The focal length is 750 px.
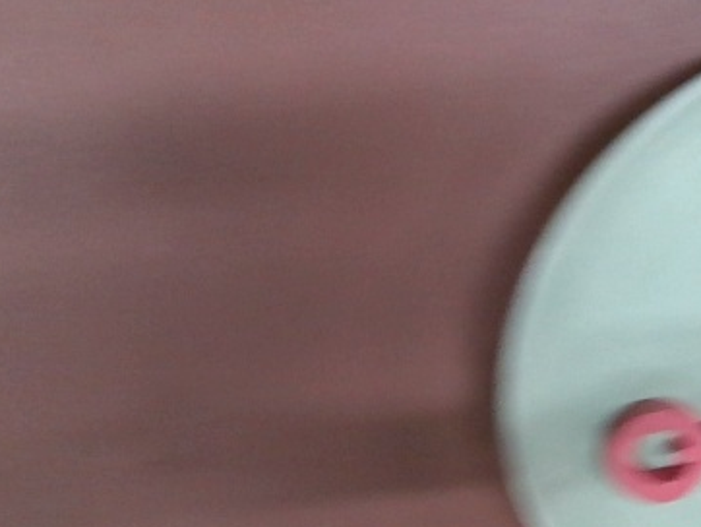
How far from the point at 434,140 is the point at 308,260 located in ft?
0.168

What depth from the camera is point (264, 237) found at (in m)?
0.226

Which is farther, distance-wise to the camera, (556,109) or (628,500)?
(628,500)

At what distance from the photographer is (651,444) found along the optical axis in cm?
22.0

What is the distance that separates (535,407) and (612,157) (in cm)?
7.2

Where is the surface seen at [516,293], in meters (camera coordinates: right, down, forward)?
(0.049, 0.009, 0.218)

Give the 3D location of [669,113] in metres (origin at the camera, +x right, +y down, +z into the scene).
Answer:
(0.077, -0.037, 0.176)

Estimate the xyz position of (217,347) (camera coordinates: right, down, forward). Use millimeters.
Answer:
(-40, 26, 237)

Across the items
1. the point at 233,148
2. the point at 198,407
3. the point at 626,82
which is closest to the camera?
the point at 626,82

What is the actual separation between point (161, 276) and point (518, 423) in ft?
0.375

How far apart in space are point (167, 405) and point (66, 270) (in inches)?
2.02

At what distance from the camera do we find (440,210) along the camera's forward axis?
0.215m

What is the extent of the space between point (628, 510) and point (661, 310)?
66 mm

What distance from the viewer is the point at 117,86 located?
0.220 m

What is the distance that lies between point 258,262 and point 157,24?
0.230ft

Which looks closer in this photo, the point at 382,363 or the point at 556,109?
the point at 556,109

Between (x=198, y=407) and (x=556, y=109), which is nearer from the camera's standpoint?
(x=556, y=109)

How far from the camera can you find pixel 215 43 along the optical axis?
21.3 centimetres

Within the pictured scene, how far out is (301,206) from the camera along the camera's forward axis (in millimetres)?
221

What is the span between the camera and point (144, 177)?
226mm

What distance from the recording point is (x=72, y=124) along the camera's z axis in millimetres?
225

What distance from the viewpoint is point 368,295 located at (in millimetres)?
225

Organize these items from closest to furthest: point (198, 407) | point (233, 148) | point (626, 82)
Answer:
point (626, 82), point (233, 148), point (198, 407)
